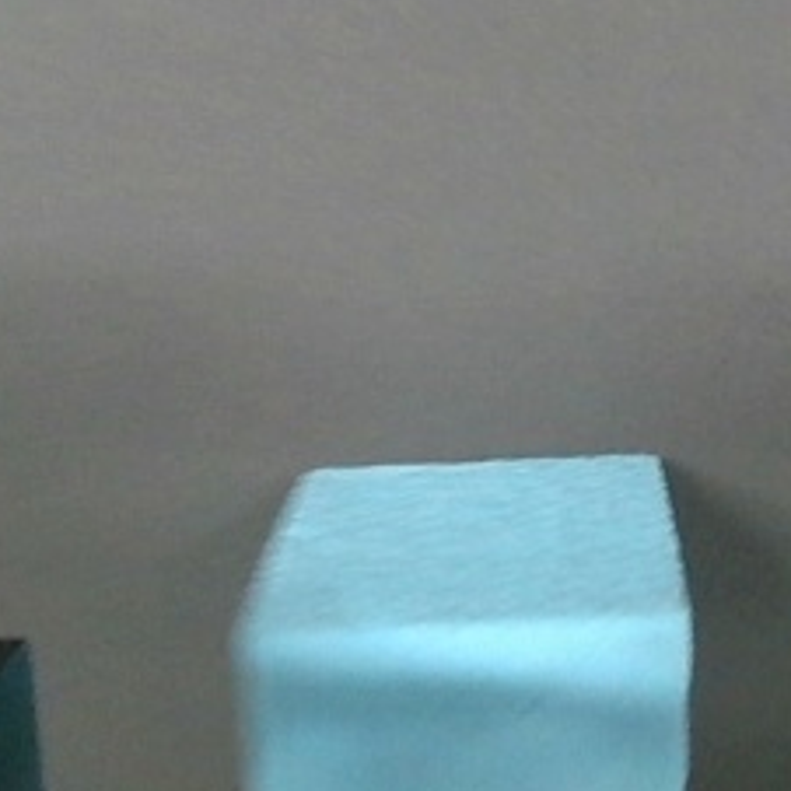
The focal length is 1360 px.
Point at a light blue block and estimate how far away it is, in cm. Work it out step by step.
Position in the image: (467, 743)
Endpoints: (243, 762), (687, 743)
Size in the image = sqrt((687 - 243)^2 + (762 - 743)^2) = 444 px
Real size ≈ 5.7 cm
Depth = focal length * real size / size in the image = 1360 * 5.7 / 444 = 17.5 cm
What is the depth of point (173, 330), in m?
0.225
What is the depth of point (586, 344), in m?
0.220
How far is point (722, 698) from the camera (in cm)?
22.8
